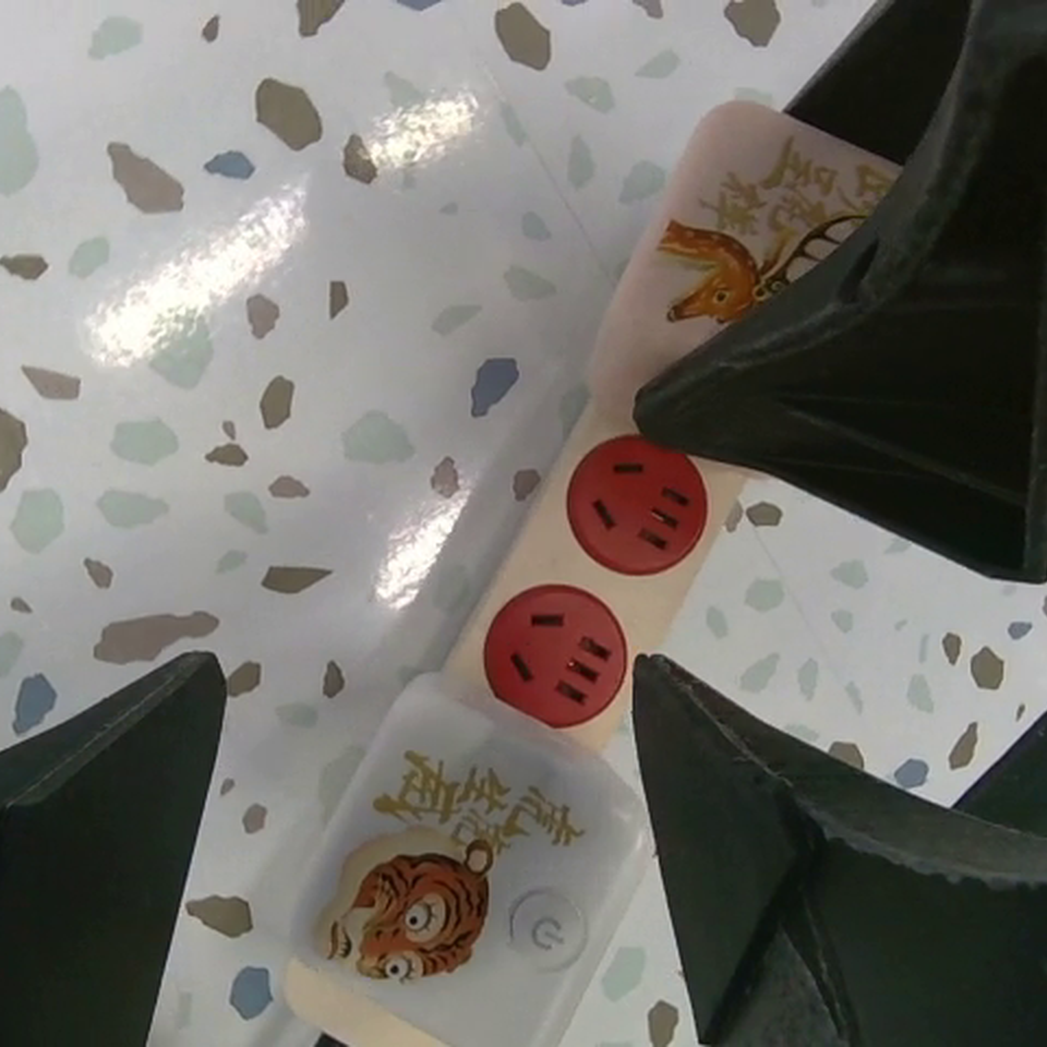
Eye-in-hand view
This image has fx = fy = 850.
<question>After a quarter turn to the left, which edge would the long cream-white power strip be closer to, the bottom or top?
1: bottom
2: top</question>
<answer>2: top</answer>
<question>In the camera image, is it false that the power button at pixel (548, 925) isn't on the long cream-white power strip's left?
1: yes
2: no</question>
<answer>1: yes</answer>
